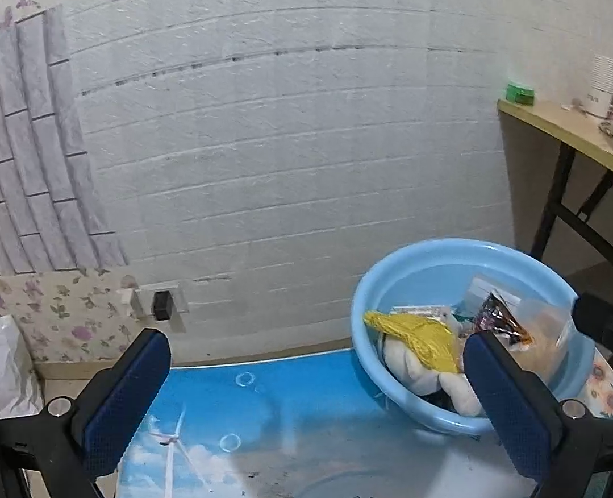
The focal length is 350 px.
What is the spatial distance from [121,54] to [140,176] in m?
0.243

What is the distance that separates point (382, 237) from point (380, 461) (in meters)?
0.568

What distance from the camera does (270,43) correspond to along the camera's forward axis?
0.528 meters

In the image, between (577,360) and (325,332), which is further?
(325,332)

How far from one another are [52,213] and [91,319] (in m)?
0.328

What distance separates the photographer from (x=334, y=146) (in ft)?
2.143

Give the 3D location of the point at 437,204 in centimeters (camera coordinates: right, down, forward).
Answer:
(30.0, -10.0, 75.5)

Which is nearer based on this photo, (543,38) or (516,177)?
(543,38)

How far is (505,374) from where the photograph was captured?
8.0 cm

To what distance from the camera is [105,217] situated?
2.166ft

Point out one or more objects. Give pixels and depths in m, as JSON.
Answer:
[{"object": "printed tabletop", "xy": [313, 447], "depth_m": 0.298}]

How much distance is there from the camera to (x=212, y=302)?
0.828 meters

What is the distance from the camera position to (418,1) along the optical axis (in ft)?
1.639

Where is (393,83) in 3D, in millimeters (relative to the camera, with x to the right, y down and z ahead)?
(163, -311, 591)

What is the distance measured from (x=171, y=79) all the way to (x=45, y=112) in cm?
28.1

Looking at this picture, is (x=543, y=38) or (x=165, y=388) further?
(x=543, y=38)

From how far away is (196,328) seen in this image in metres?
0.871

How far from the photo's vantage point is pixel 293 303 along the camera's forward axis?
2.832 feet
